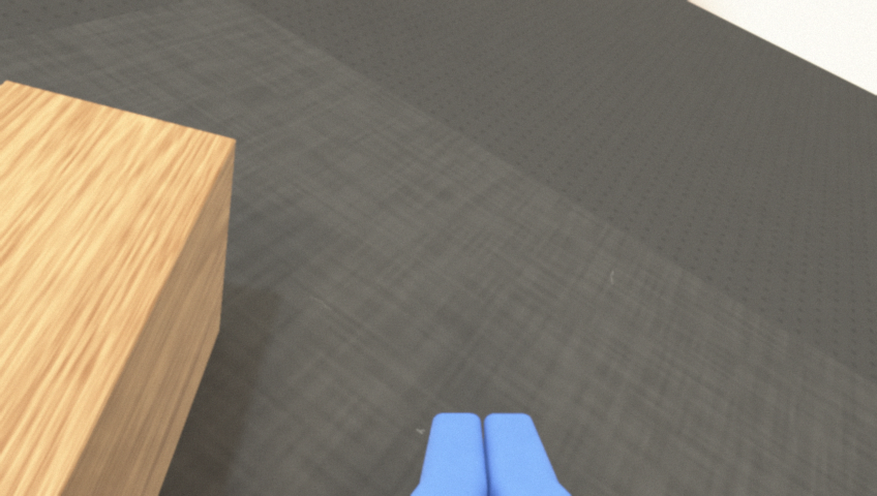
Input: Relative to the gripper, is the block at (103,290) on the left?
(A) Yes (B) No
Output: (A)
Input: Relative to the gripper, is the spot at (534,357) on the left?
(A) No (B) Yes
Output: (A)
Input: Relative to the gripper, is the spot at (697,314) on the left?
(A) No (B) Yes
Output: (A)
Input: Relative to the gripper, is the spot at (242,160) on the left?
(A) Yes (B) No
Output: (A)
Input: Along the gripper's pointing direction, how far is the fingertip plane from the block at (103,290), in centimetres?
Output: 0.9 centimetres.
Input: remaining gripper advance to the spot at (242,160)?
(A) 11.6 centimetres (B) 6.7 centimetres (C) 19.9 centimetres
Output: (C)
